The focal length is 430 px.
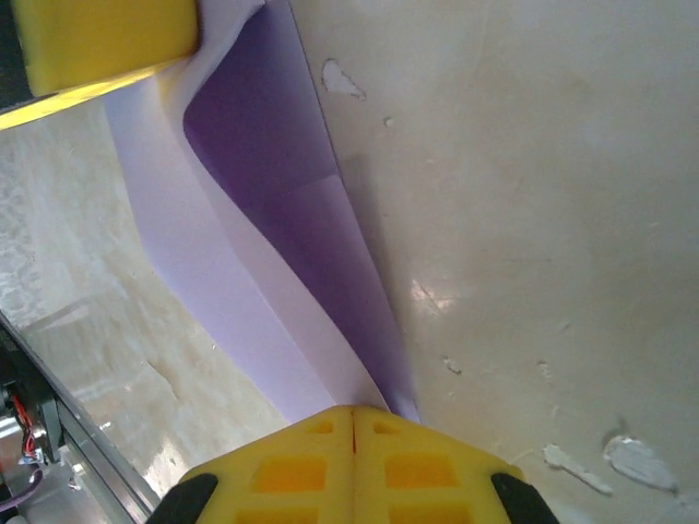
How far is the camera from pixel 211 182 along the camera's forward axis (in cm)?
11.7

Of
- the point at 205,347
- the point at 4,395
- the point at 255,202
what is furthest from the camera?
the point at 4,395

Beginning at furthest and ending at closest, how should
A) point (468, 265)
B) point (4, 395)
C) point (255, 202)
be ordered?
point (4, 395) → point (255, 202) → point (468, 265)

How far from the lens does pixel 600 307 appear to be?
0.204 feet

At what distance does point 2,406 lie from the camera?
0.358m

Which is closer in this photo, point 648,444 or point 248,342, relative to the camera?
point 648,444

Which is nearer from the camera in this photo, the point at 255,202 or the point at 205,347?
the point at 255,202

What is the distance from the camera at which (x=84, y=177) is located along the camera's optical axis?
17.9 cm

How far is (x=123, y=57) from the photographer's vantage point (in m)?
0.091

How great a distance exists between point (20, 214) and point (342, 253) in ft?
0.863

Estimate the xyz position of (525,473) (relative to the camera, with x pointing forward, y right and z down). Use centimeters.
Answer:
(7.6, 3.2, 3.7)

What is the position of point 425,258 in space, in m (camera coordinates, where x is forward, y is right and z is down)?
(0.080, 0.014, -0.002)

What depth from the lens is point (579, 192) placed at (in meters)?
0.060

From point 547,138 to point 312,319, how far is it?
0.207 feet

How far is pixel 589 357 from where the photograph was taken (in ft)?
0.213

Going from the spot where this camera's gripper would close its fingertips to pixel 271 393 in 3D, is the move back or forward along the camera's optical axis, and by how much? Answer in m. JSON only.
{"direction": "forward", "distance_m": 0.031}

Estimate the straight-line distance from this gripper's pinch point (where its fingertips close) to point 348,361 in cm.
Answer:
1.4

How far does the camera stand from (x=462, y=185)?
0.235 feet

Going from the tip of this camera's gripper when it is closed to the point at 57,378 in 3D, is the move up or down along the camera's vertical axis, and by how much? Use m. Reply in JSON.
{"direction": "down", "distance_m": 0.043}

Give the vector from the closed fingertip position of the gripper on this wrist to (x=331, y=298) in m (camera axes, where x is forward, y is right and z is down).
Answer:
(0.004, -0.005, -0.028)

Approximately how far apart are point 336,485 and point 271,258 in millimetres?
59

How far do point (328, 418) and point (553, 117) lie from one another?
0.065 m

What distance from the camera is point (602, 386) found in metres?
0.065

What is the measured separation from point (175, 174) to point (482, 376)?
0.104 metres

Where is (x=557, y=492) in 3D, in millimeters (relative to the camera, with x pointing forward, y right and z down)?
(73, 36, 39)

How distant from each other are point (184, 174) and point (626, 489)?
4.93 inches

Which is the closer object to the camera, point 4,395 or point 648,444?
point 648,444
